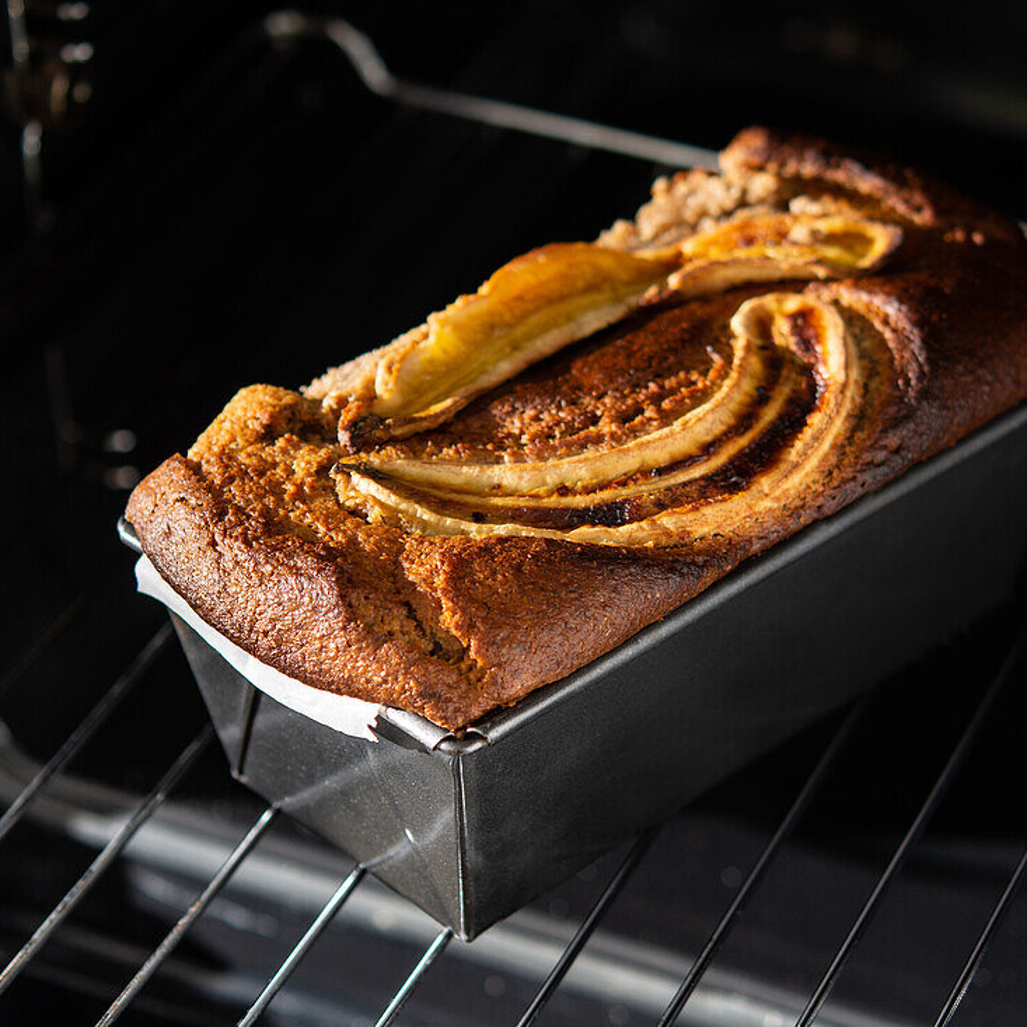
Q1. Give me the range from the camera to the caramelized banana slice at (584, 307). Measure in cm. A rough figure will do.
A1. roughly 77 centimetres

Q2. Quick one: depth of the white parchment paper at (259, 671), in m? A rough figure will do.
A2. roughly 0.67 metres

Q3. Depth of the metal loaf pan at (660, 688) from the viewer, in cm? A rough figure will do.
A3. roughly 71 centimetres

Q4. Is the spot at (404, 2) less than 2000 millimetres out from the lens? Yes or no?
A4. yes

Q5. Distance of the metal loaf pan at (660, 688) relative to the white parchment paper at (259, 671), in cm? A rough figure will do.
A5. roughly 11 centimetres

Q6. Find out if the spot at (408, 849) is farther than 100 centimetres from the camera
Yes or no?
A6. no

